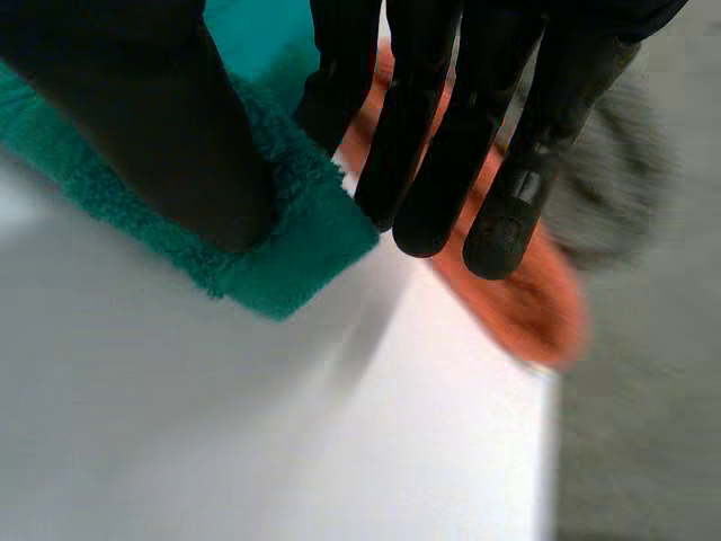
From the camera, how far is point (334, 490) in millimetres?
146

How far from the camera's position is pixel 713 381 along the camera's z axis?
709mm

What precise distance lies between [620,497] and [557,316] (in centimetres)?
95.4

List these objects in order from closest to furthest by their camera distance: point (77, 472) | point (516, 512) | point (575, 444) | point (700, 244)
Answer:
point (77, 472), point (516, 512), point (700, 244), point (575, 444)

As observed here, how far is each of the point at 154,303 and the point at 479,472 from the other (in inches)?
6.03

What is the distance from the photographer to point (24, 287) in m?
0.11

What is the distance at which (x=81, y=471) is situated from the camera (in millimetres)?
102

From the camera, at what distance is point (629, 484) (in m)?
0.90

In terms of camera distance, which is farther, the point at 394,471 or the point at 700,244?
the point at 700,244

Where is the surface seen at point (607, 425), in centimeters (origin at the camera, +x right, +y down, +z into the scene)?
(48.0, 30.3, 84.0)

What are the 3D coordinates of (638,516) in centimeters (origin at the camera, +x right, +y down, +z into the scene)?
(60.2, 53.5, 94.0)

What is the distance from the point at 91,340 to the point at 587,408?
91.9 cm

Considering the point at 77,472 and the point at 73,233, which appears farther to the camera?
the point at 73,233

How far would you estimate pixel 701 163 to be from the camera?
0.56 meters

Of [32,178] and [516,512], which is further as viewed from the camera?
[516,512]

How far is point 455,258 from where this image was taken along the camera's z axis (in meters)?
0.23

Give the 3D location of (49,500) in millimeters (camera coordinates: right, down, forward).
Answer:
(-69, 52, 98)

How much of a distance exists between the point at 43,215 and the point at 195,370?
2.38 inches

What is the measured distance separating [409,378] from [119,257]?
4.76 inches

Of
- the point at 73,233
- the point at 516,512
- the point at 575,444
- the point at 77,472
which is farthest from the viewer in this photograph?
the point at 575,444

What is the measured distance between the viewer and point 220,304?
14.4 cm

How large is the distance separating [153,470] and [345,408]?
67 mm

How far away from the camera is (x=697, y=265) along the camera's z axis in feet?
2.05
